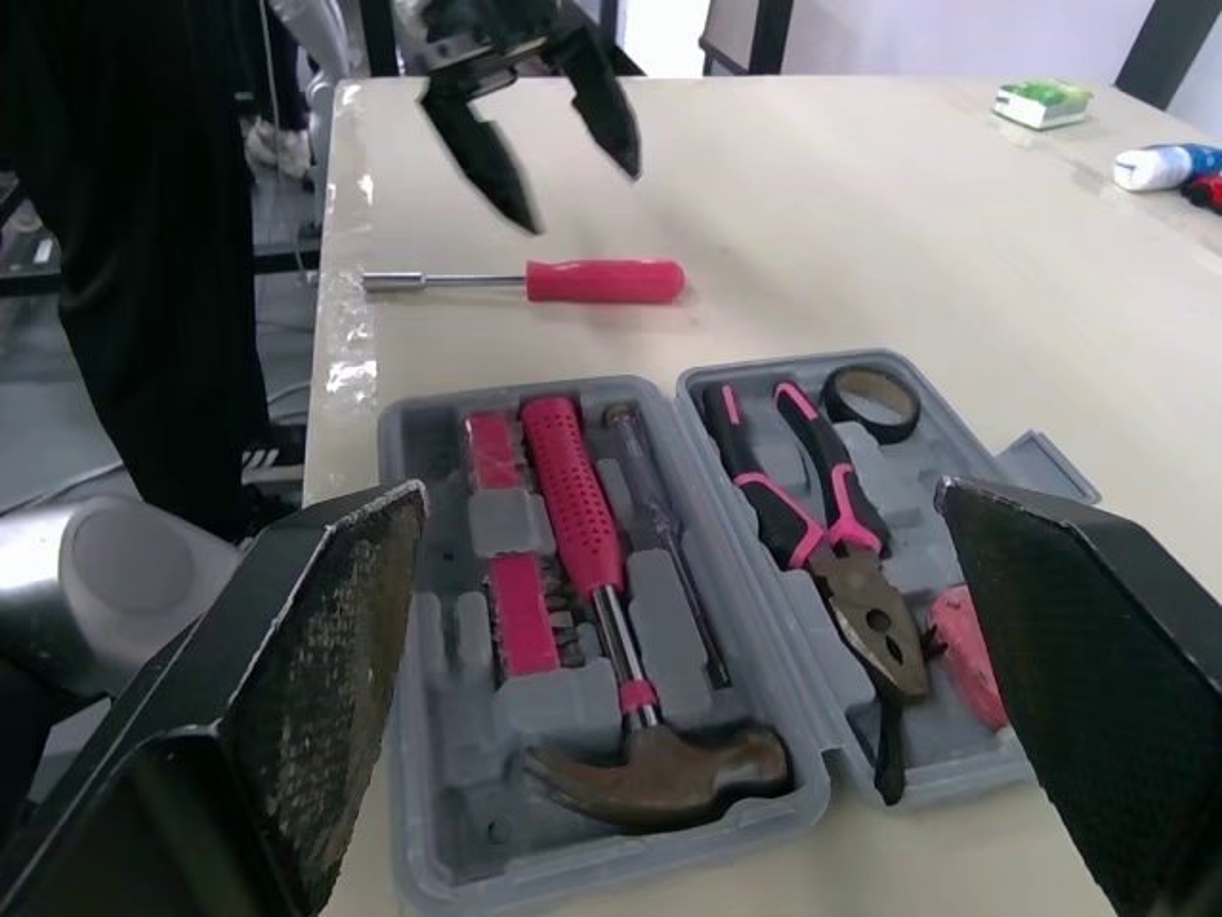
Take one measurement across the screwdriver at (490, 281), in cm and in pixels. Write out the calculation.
Physical span ≈ 18.0 cm
Endpoints: (363, 281), (684, 281)
Apparent span = 684 − 363 = 321 px
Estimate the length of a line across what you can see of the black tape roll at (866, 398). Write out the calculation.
Physical span ≈ 4.4 cm
Endpoints: (826, 380), (917, 421)
Apparent span = √((917 − 826)² + (421 − 380)²) = 100 px
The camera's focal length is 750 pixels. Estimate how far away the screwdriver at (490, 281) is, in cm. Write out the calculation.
Distance from the camera = focal length × physical span / apparent span = 750 × 18.0 / 321 = 42.1 cm
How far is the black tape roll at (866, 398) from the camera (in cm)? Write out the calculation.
Distance from the camera = focal length × physical span / apparent span = 750 × 4.4 / 100 = 33.0 cm
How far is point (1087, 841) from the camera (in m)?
0.071
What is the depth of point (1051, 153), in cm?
64.5
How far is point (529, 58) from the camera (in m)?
0.350
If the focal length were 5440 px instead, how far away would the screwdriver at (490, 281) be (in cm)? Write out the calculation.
Distance from the camera = focal length × physical span / apparent span = 5440 × 18.0 / 321 = 305.0 cm
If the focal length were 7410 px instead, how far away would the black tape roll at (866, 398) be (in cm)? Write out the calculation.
Distance from the camera = focal length × physical span / apparent span = 7410 × 4.4 / 100 = 326.0 cm
